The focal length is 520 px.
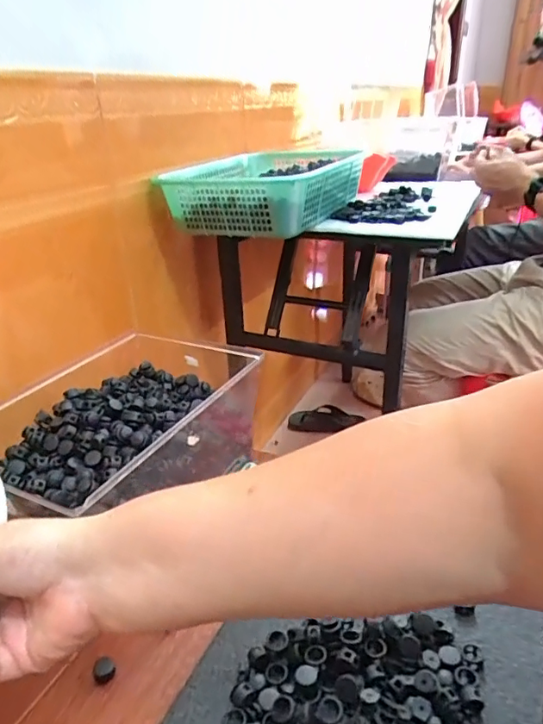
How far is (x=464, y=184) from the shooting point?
139.5cm

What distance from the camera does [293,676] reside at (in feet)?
1.28

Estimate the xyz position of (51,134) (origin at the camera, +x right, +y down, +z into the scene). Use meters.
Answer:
(-0.336, -0.348, 0.791)

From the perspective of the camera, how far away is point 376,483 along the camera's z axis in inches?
10.19

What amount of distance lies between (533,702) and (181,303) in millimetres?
926

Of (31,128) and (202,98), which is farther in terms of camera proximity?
(202,98)

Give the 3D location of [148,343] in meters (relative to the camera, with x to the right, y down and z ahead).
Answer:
(-0.274, -0.041, 1.158)

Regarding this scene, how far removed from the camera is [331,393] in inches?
71.51

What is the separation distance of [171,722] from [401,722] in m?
0.17

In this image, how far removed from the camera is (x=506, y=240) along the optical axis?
2.32 meters

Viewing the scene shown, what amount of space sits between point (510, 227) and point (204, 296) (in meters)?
1.80

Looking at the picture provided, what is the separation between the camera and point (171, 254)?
1063mm

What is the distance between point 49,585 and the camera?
0.925 ft

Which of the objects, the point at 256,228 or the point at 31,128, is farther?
the point at 256,228

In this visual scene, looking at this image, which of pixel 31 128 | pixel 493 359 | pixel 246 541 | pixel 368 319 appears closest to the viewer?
pixel 246 541

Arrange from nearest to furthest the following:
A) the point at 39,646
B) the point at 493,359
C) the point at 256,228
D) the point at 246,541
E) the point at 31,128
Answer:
1. the point at 246,541
2. the point at 39,646
3. the point at 31,128
4. the point at 256,228
5. the point at 493,359

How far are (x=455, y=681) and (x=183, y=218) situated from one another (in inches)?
32.84

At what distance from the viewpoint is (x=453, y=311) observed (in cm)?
107.6

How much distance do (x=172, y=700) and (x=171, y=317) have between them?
2.776 feet

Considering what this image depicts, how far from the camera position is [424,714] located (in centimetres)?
35.6

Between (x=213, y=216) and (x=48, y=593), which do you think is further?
(x=213, y=216)

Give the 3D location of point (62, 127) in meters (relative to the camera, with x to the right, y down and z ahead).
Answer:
(-0.322, -0.361, 0.799)

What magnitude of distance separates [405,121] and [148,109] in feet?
6.12
